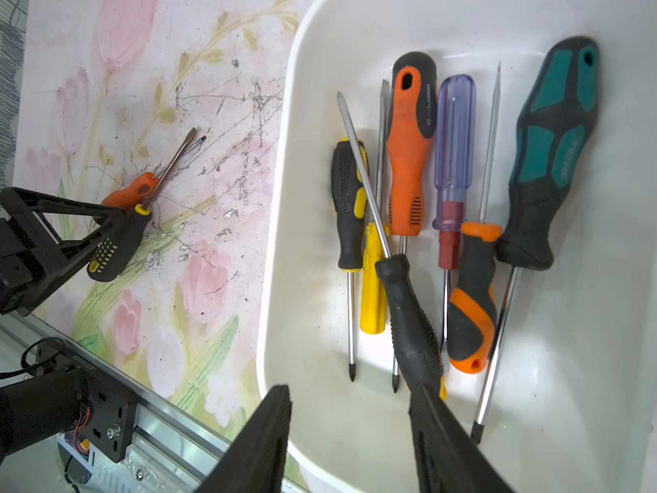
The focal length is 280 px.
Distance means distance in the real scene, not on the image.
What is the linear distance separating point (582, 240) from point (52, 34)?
650mm

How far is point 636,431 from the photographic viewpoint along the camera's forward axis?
0.089 meters

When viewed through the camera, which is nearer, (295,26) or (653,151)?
(653,151)

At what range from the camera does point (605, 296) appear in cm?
11.0

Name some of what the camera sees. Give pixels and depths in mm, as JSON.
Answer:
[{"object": "storage box", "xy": [596, 363], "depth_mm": 112}]

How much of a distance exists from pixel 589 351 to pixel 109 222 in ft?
1.210

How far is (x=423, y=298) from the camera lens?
0.182 meters

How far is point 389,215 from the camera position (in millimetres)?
176

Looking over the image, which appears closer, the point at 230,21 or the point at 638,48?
the point at 638,48

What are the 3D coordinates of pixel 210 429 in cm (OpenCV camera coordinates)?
(-11.1, 16.2, 27.5)

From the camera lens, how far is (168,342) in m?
0.299

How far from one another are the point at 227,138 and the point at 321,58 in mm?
135

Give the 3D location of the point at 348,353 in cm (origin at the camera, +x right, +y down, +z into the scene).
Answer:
(1.5, 7.4, 20.7)

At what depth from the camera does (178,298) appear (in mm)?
293

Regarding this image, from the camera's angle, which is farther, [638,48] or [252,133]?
[252,133]

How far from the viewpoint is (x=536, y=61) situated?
0.488 ft

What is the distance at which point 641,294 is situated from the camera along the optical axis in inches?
3.57

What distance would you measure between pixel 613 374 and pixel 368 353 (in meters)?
0.132
